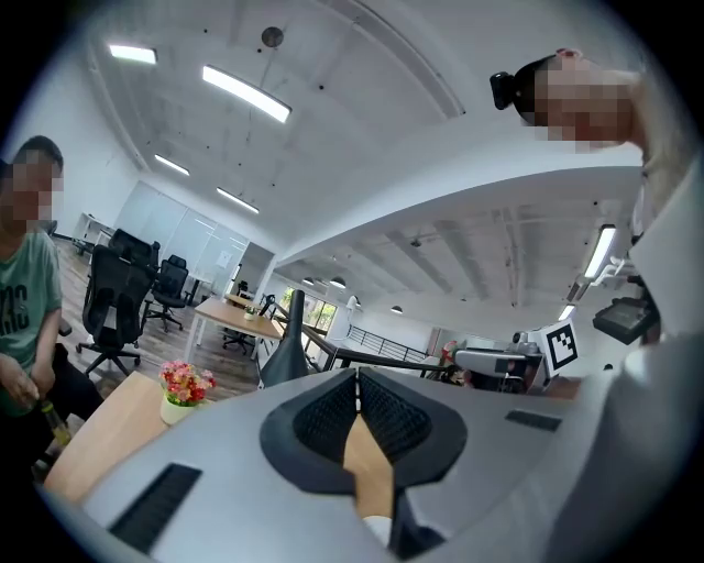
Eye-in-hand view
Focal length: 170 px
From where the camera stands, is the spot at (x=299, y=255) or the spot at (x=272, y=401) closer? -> spot at (x=272, y=401)
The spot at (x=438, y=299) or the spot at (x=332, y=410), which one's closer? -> spot at (x=332, y=410)
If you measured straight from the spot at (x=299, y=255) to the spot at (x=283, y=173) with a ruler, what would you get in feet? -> 6.4
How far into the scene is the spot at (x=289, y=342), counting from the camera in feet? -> 1.4
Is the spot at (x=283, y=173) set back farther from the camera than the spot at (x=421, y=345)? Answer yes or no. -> No.
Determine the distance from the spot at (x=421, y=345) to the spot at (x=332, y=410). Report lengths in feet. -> 23.1
